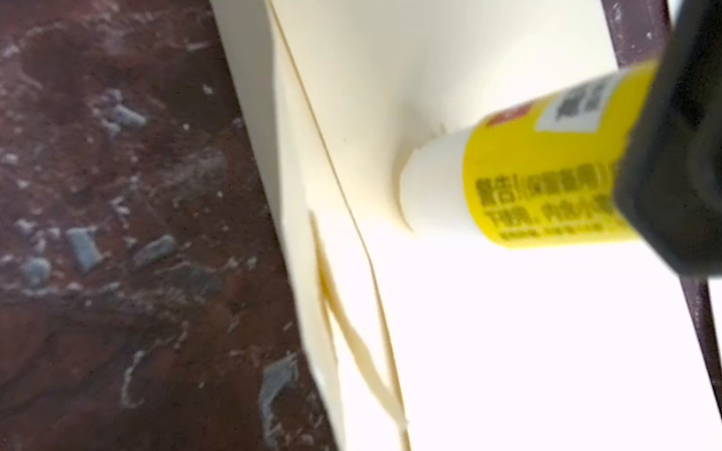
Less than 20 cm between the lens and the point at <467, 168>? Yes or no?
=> Yes
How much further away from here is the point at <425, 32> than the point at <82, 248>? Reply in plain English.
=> It's 3.7 cm farther away.
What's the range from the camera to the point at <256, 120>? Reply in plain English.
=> That's 11.8 cm.
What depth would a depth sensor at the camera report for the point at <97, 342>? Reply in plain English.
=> Roughly 10.2 cm from the viewpoint.
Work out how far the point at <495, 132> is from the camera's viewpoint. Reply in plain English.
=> It's about 10.7 cm away.
